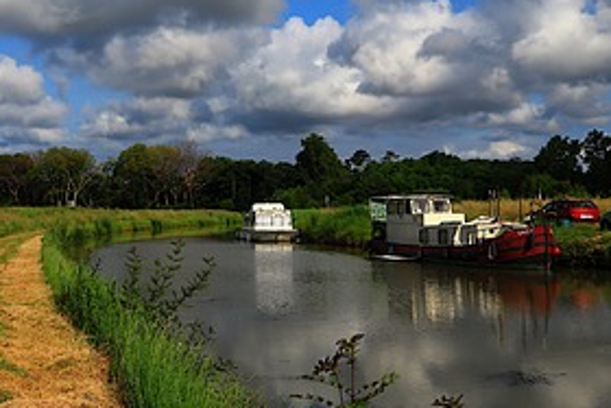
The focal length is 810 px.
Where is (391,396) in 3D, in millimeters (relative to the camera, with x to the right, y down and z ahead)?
(1087, 2453, 10629)

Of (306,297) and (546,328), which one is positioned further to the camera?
(306,297)

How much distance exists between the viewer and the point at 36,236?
3798 centimetres

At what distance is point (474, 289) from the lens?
79.5 ft

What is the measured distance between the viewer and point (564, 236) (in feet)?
102

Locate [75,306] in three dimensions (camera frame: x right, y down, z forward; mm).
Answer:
(-3665, 1625, 12752)

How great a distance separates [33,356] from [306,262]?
25746mm

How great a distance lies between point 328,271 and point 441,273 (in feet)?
13.5

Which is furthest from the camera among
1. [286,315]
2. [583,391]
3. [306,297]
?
[306,297]

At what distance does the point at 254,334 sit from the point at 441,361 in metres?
3.90

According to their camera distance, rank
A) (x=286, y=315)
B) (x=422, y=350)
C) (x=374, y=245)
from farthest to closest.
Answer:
(x=374, y=245)
(x=286, y=315)
(x=422, y=350)

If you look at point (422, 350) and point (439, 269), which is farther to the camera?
point (439, 269)

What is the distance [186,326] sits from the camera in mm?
15670

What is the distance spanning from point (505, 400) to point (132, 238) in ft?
151

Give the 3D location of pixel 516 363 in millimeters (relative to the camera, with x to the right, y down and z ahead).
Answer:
(3268, 2475, 13050)

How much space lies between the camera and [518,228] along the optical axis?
2899cm

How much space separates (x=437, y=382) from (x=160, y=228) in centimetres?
5593

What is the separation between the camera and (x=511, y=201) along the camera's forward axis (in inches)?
2283

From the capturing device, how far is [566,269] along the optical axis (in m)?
28.8

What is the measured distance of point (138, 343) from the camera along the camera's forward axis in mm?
8448

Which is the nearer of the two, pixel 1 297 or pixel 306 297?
pixel 1 297

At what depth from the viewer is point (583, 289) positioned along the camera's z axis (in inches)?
910

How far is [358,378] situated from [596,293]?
12.3 meters
